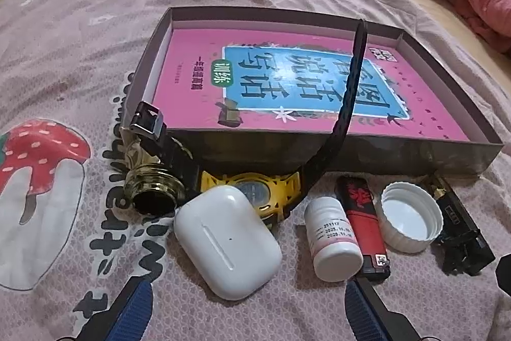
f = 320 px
- what depth is the shallow grey cardboard box at
A rough figure will do. Reply in plain English.
- Roughly 204 mm from the viewpoint.
- gripper aperture needed for the white rounded plastic earbud case? A rough figure will do. Reply in plain English.
- Somewhere near 43 mm.
- At what distance from the camera does the white rounded plastic earbud case appear? A rough figure will do. Reply in plain English.
- The white rounded plastic earbud case sits about 160 mm away.
